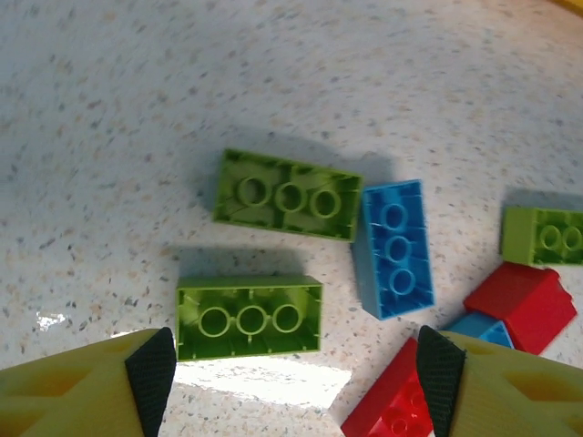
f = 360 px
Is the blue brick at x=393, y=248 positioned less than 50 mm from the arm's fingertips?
nope
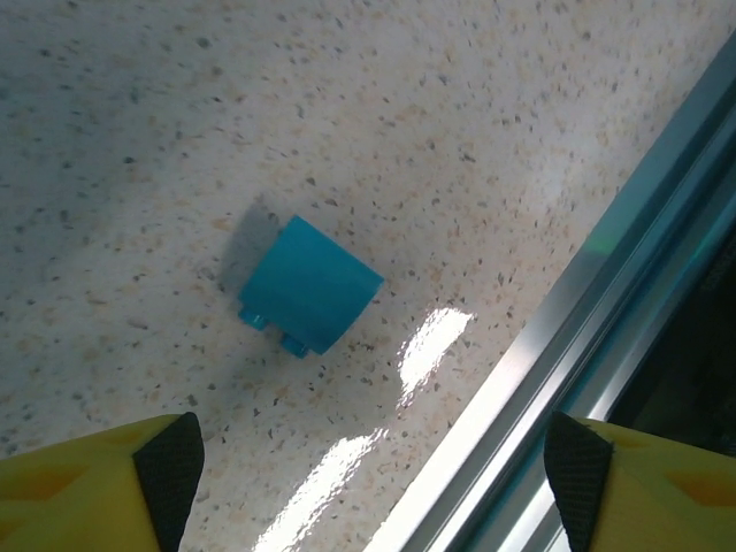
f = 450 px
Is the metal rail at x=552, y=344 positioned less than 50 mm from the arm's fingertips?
nope
